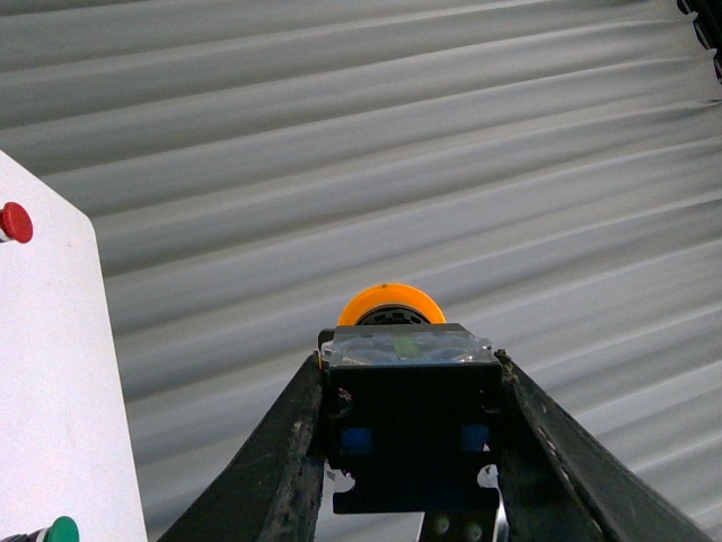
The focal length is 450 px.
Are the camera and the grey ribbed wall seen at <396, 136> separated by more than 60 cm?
Yes.
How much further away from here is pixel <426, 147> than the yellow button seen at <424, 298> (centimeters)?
96.1
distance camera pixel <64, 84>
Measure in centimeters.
100.1
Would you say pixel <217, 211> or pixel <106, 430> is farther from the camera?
pixel <217, 211>
